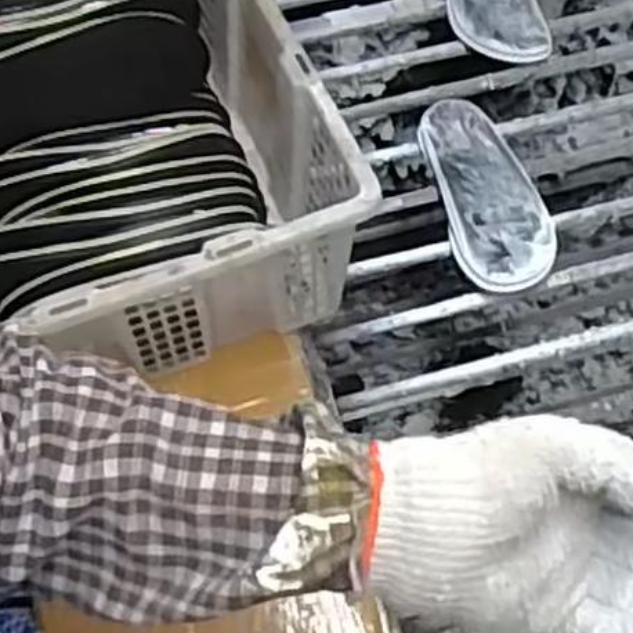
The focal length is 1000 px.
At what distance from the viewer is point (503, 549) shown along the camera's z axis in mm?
438

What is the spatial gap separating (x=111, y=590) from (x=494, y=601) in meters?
0.18

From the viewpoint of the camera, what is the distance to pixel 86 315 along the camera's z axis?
676 mm

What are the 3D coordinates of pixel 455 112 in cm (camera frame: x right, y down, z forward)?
(14.0, -20.6, 100.8)

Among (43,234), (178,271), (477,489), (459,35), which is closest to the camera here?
(477,489)

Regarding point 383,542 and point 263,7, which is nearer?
point 383,542

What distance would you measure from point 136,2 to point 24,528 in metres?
0.52

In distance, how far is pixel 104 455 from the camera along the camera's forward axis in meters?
0.45

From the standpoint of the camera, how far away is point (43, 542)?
0.46 m

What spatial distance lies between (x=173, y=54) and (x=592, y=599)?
0.59 meters

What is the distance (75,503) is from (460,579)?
0.17 meters

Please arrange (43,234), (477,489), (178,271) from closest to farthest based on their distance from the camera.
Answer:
(477,489), (178,271), (43,234)

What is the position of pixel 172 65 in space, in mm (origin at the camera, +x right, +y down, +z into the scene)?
(-129, -223, 880)

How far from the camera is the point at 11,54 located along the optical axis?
0.81 m

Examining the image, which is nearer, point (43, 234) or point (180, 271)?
point (180, 271)

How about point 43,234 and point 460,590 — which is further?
point 43,234

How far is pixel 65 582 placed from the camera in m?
0.48

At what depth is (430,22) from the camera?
1.15m

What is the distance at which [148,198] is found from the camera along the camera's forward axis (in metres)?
0.82

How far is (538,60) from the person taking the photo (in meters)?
1.07

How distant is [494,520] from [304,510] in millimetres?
79

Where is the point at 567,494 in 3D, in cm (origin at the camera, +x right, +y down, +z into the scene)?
(11.0, 7.8, 44.6)

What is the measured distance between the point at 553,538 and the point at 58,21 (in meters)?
0.60
